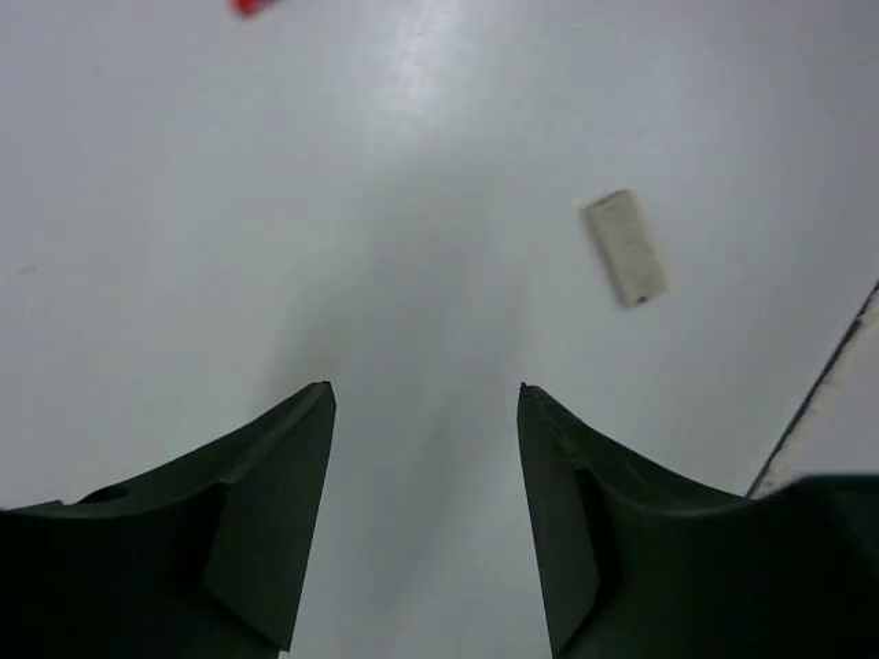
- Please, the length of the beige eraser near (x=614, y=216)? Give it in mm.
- 54 mm
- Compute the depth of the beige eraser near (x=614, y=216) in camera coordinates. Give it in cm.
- 24.8 cm
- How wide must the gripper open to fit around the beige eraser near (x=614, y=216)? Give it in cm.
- 2.2 cm
